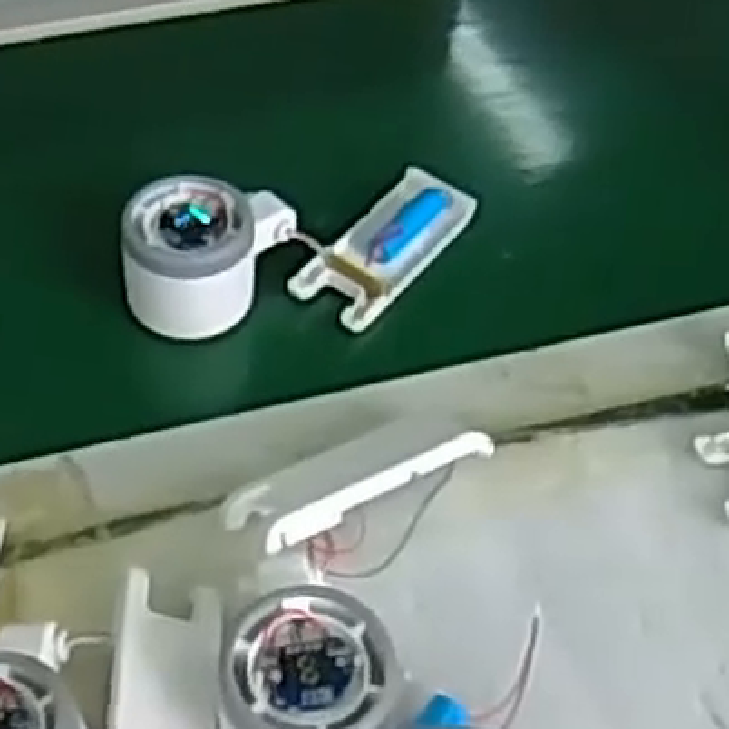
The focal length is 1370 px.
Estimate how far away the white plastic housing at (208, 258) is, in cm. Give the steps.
Edges: (120, 231), (297, 231)
Actual size: about 8.3 cm
Size in pixels = 297 - 120 = 177 px
Depth = focal length * actual size / size in pixels = 1370 * 8.3 / 177 = 64.2 cm
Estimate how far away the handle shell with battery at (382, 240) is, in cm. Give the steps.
Edges: (301, 301), (429, 173)
Actual size: about 8.8 cm
Size in pixels = sqrt((429 - 301)^2 + (301 - 173)^2) = 181 px
Depth = focal length * actual size / size in pixels = 1370 * 8.8 / 181 = 66.6 cm
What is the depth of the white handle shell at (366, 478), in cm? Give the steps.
Edges: (235, 531), (471, 429)
Actual size: about 10.1 cm
Size in pixels = sqrt((471 - 235)^2 + (531 - 429)^2) = 257 px
Depth = focal length * actual size / size in pixels = 1370 * 10.1 / 257 = 53.8 cm
